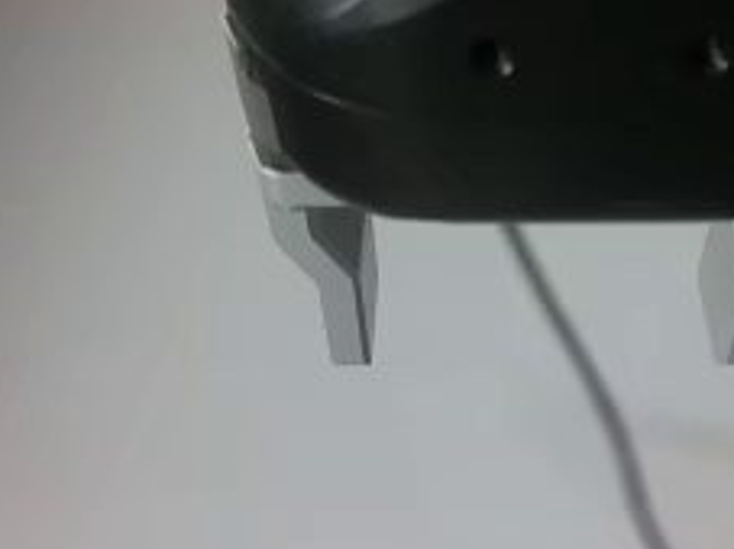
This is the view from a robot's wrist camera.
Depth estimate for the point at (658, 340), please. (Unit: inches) 16.5 inches
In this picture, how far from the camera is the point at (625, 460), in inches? 15.3 inches
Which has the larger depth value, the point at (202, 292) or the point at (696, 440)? The point at (202, 292)
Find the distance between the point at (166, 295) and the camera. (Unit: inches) 19.5 inches
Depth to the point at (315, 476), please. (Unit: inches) 16.4 inches
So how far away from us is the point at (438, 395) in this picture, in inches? 16.8 inches
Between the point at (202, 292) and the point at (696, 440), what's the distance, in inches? 9.6 inches
